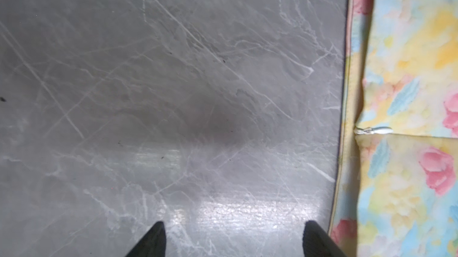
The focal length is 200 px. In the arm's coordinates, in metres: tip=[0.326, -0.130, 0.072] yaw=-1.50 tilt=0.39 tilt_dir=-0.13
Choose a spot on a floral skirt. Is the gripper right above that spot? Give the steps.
Floral skirt: pixel (439, 128)
Going straight down, the gripper lands at: (227, 182)
Gap right in the picture: about 0.157 m
Gap up in the picture: about 0.038 m
Picture right, in the arm's axes = (cos(yaw), sin(yaw)) = (cos(-1.50), sin(-1.50)) = (0.071, -0.997)
Picture up, in the arm's axes = (-sin(yaw), cos(yaw)) = (0.997, 0.071)
Move = gap right * picture right + gap up * picture up = 0.157 * (0.071, -0.997) + 0.038 * (0.997, 0.071) = (0.049, -0.154) m
New position = tip + move = (0.326, -0.130) + (0.049, -0.154) = (0.375, -0.284) m
Distance to move = sqrt(0.049^2 + (-0.154)^2) = 0.162 m
Lined up (within 0.02 m)? 0.162 >= 0.02, so no
